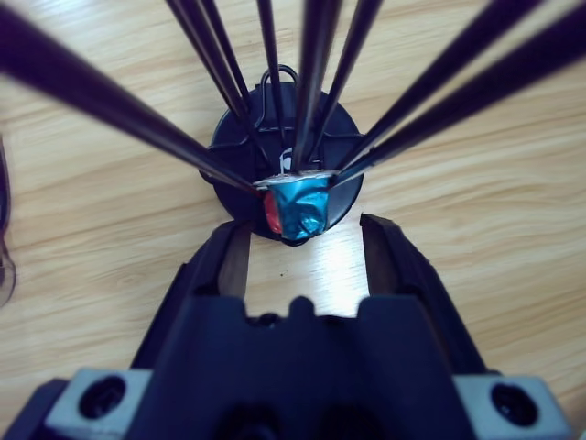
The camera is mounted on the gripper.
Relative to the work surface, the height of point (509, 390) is 0.162 m.
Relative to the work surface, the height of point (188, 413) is 0.166 m.
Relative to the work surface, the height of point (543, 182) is 0.000 m.
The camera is 0.205 m above the work surface.
